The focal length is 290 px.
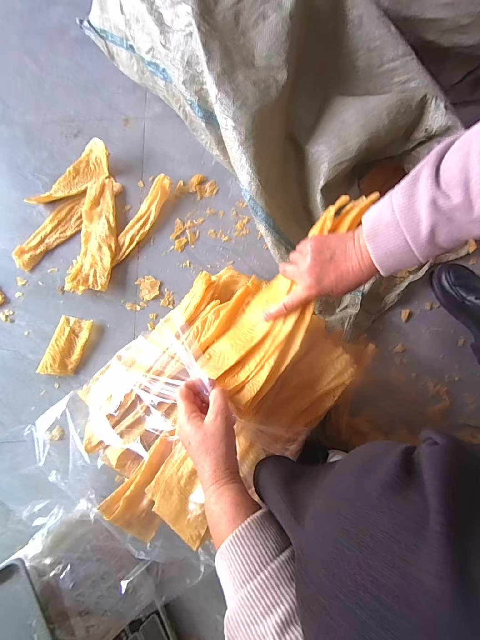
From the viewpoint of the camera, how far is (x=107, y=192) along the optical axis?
0.689m

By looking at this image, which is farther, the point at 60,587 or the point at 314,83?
the point at 314,83

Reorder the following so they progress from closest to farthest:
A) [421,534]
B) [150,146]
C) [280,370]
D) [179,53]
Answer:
[421,534], [280,370], [179,53], [150,146]

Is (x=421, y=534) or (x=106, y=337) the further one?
(x=106, y=337)

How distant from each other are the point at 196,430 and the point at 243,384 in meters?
0.095

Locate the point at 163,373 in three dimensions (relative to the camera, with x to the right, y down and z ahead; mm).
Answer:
(-116, 82, 441)

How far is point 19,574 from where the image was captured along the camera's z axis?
399 millimetres

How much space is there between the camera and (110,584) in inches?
17.46

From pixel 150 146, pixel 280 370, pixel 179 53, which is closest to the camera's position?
pixel 280 370

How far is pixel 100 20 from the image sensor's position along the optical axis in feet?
2.174

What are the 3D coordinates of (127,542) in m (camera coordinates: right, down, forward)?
(-0.172, 0.338, 0.439)

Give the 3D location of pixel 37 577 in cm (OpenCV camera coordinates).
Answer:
(-29.6, 37.6, 42.2)

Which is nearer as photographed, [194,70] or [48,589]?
[48,589]

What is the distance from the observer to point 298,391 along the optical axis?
41.8cm

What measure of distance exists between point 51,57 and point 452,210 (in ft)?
3.780

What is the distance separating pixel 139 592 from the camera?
1.467 ft

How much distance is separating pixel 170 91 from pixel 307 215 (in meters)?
0.404

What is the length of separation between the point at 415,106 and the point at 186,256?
0.541 metres

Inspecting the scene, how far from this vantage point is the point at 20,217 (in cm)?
69.0

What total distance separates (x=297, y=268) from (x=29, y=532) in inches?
24.94

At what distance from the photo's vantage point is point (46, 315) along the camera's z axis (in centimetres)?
62.5

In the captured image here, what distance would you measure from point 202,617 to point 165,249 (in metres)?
0.696

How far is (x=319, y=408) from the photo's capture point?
0.415m
